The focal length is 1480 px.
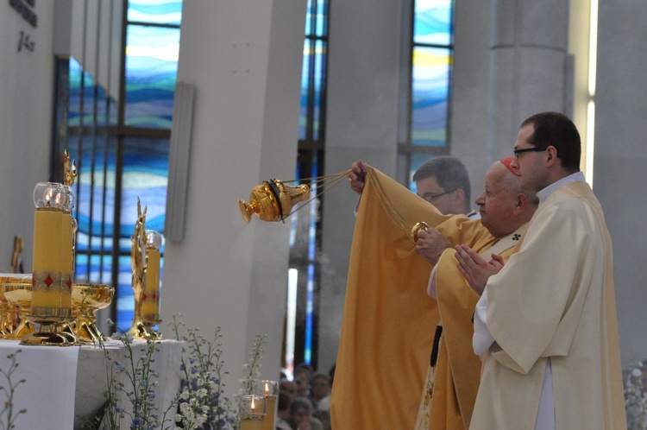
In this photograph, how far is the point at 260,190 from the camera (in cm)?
586

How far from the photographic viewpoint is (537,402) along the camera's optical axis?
4.32 metres

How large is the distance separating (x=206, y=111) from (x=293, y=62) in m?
0.71

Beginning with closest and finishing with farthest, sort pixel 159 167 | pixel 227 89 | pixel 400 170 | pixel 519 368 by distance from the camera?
1. pixel 519 368
2. pixel 227 89
3. pixel 400 170
4. pixel 159 167

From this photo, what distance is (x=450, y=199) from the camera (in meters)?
6.90

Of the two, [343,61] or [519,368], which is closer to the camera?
[519,368]

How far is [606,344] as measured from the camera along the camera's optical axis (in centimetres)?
445

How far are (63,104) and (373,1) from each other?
3691mm

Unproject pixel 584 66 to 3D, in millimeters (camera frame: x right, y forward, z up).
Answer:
(1989, 11275, 1128)

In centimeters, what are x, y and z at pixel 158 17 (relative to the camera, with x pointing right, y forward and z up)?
(-212, 1895, 252)

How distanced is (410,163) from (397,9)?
2.24 m

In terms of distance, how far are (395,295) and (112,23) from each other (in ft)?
41.2

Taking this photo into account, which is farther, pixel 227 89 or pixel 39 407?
pixel 227 89

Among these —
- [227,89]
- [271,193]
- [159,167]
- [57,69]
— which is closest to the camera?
[271,193]

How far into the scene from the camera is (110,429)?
12.7 ft

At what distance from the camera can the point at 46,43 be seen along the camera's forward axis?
14370 mm

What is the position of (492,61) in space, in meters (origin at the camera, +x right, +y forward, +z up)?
(1.35, 11.86, 1.23)

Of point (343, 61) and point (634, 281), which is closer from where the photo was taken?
point (634, 281)

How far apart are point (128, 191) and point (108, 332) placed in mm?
2108

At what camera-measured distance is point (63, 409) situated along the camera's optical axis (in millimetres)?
3263

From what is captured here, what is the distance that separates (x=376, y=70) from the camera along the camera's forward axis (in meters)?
13.1

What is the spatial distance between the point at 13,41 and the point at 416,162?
3.59 m

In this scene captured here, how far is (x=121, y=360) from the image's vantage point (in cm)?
396
